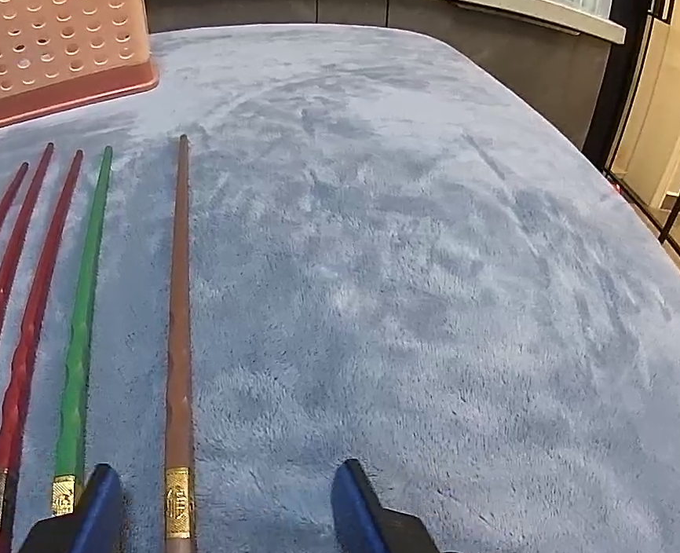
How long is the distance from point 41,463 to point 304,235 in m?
0.132

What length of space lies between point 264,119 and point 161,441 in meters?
0.216

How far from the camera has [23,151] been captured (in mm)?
260

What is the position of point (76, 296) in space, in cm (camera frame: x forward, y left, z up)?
(16.1, 9.6, -0.5)

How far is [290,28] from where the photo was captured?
48.3cm

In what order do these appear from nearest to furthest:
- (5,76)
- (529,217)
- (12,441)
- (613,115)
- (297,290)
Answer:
(12,441) → (297,290) → (529,217) → (5,76) → (613,115)

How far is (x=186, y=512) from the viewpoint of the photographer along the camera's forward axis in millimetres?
106

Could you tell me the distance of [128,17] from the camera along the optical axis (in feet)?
0.966

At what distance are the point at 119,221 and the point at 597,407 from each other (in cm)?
20.8

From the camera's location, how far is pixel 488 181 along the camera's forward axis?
0.253 m

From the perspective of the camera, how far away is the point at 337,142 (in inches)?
10.53

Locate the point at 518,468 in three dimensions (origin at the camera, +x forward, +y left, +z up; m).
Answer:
(0.131, -0.056, -0.054)

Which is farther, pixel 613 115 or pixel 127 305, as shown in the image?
pixel 613 115

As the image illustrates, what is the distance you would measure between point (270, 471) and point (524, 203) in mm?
189

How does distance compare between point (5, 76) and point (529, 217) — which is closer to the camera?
point (529, 217)

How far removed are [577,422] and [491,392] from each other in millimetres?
34

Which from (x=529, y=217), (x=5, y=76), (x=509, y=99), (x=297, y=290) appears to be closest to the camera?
(x=297, y=290)

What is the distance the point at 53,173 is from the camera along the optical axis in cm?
23.7

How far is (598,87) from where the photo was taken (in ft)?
2.973

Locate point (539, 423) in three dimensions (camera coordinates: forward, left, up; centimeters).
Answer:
(14.4, -6.7, -4.4)

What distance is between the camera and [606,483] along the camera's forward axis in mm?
129

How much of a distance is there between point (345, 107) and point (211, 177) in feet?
0.397
